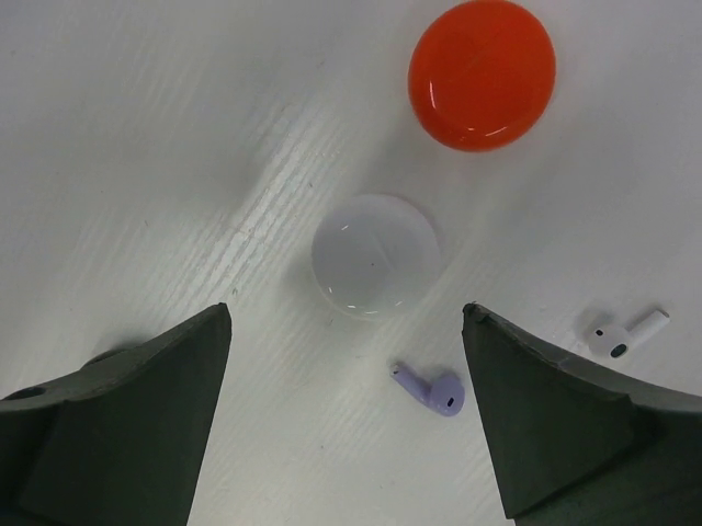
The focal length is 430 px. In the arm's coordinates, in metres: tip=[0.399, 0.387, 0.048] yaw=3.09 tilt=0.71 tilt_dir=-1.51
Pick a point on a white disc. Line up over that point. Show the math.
White disc: at (376, 252)
Going straight down, the gripper lands at: (353, 290)
Gap right in the image ≈ 0.010 m
Gap up in the image ≈ 0.017 m
Image right, in the arm's axes = (cos(yaw), sin(yaw)) = (cos(3.09), sin(3.09)) = (-0.999, 0.052)
Image up, in the arm's axes = (-sin(yaw), cos(yaw)) = (-0.052, -0.999)
Move = gap right · image right + gap up · image up = 0.010 · (-0.999, 0.052) + 0.017 · (-0.052, -0.999) = (-0.011, -0.016) m
Target = tip + move = (0.399, 0.387) + (-0.011, -0.016) = (0.388, 0.371) m
Distance to move = √((-0.011)² + (-0.016)²) = 0.019 m
Lined up to begin with (within 0.02 m)? 0.019 < 0.02, so yes
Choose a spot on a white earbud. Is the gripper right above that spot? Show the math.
White earbud: at (612, 340)
Going straight down, the gripper lands at: (353, 290)
Gap right in the image ≈ 0.104 m
Gap up in the image ≈ -0.016 m
Image right, in the arm's axes = (cos(yaw), sin(yaw)) = (cos(3.09), sin(3.09)) = (-0.999, 0.052)
Image up, in the arm's axes = (-sin(yaw), cos(yaw)) = (-0.052, -0.999)
Move = gap right · image right + gap up · image up = 0.104 · (-0.999, 0.052) + (-0.016) · (-0.052, -0.999) = (-0.103, 0.021) m
Target = tip + move = (0.399, 0.387) + (-0.103, 0.021) = (0.296, 0.408) m
Distance to move = √((-0.103)² + 0.021²) = 0.105 m
Lined up (within 0.02 m)? 0.105 ≥ 0.02, so no
